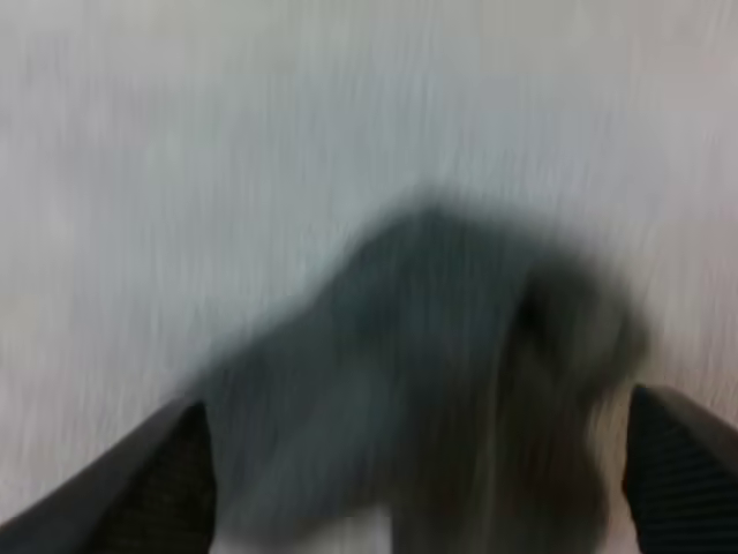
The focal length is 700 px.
> What's the depth to the spot at pixel (349, 125)? Answer in a sentence.
In camera coordinates, the spot at pixel (349, 125) has a depth of 33.8cm.
> If I'm looking through this camera, how far away is the spot at pixel (29, 149)? Answer in a sentence.
Measured from the camera, the spot at pixel (29, 149) is 39.7cm away.
> Determine whether the spot at pixel (10, 208) is located at a distance greater than 20cm from the camera. Answer yes or no.
yes
> how far apart the spot at pixel (29, 149) and the spot at pixel (106, 260)
Answer in a sentence.
distance from the spot at pixel (29, 149) to the spot at pixel (106, 260) is roughly 9.1cm
> What's the camera depth reading for the spot at pixel (404, 88)? Answer in a sentence.
By my estimate, the spot at pixel (404, 88) is 33.4cm from the camera.
